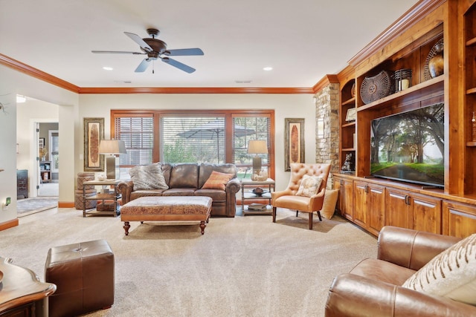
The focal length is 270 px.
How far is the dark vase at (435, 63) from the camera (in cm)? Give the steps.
Edges: (436, 44), (435, 77)
Actual size ≈ 33.2 cm
Size in the image = sqrt((436 - 435)^2 + (77 - 44)^2) = 33 px
Distance = focal length * actual size / size in the image = 270 * 33.2 / 33 = 271.6 cm
